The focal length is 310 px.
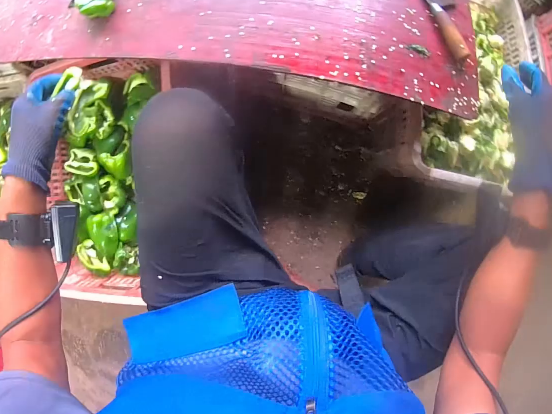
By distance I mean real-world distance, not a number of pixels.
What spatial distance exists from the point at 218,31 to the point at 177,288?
1.206 feet

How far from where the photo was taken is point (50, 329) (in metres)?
0.262

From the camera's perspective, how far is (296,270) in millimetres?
777

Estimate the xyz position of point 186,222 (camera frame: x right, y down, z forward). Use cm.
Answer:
(-9.4, 1.6, 31.5)

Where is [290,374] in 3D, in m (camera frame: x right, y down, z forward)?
(0.022, 0.154, 0.255)

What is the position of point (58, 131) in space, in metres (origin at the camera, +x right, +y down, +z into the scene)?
(-0.234, -0.082, 0.267)

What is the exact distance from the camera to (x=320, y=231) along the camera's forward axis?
783mm

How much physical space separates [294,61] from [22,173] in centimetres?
38.1

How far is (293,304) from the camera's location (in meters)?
0.322

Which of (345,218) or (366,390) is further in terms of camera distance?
(345,218)

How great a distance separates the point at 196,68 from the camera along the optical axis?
1.980 ft

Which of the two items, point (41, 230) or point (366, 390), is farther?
point (41, 230)

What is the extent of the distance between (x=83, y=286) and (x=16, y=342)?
37.1cm

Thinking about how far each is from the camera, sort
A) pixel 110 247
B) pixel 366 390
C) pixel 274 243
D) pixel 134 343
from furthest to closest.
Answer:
pixel 274 243
pixel 110 247
pixel 134 343
pixel 366 390

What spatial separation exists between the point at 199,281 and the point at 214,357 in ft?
0.301

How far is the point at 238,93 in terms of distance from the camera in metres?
0.660

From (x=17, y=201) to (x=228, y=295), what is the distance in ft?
0.839

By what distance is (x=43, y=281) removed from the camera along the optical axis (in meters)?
0.267

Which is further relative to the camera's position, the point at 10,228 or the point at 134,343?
the point at 134,343

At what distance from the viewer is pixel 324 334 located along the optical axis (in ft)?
0.934

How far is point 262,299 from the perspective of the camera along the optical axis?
334mm

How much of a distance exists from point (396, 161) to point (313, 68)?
0.313m

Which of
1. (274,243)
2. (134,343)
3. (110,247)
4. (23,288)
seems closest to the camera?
(23,288)
